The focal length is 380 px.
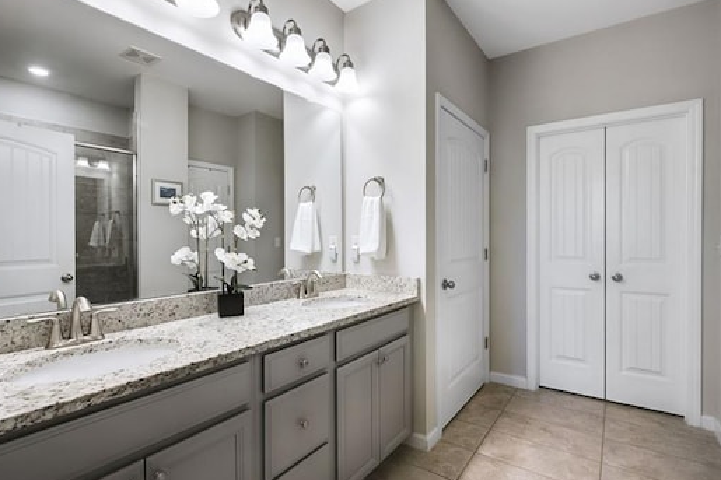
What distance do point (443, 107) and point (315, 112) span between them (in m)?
0.77

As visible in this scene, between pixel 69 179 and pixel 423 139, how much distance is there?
162 cm

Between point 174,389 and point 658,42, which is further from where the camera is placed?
point 658,42

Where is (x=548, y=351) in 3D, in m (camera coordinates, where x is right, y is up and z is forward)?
(1.45, -0.86, 2.92)

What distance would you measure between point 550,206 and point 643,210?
1.87 feet

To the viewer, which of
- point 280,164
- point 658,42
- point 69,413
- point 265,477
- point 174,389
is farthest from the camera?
point 658,42

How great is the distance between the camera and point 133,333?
1.35 metres

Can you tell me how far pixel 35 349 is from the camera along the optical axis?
1.18 m

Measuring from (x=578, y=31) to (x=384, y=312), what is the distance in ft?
8.18

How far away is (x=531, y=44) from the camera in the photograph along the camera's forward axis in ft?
9.38

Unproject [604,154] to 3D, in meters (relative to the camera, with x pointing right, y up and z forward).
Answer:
(1.74, 0.61, 2.69)

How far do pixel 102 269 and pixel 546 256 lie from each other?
283 centimetres

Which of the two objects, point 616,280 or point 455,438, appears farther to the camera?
point 616,280

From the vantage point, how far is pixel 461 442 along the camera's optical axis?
7.23 ft

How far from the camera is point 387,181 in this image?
2.26 metres

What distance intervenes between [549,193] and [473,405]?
1.67 meters

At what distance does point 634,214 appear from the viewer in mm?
2586

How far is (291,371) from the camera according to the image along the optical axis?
1.37 meters

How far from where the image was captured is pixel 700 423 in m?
2.34

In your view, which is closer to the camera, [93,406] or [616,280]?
[93,406]

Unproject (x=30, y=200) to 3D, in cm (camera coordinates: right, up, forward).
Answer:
(-105, 13, 120)

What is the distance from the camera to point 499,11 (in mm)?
2466

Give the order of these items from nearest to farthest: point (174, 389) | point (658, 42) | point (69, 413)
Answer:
point (69, 413) → point (174, 389) → point (658, 42)
